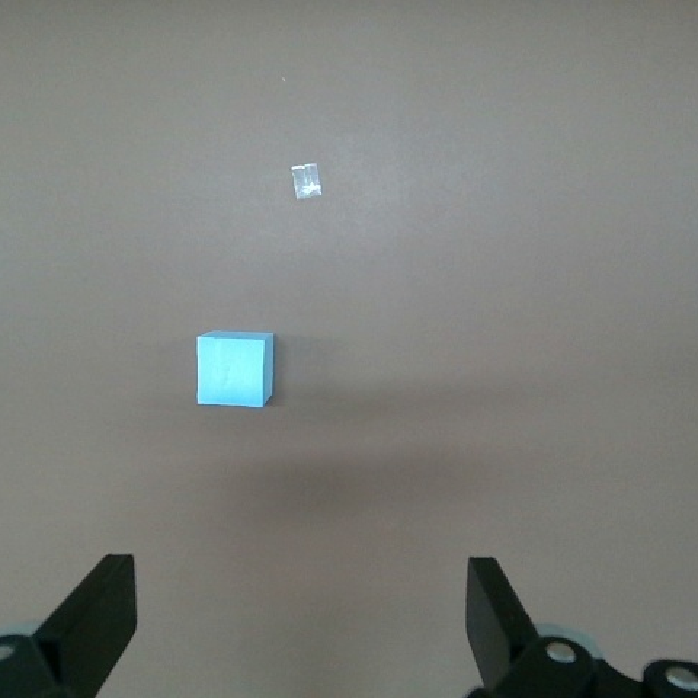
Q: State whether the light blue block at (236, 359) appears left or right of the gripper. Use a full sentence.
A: Relative to my fingers, the light blue block at (236, 359) is on my left.
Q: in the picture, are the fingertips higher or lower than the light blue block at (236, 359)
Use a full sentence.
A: In the picture, the fingertips appear lower than the light blue block at (236, 359).
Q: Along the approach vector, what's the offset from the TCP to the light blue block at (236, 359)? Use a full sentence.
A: The approach depth from the fingertips to the light blue block at (236, 359) is about 336 millimetres.
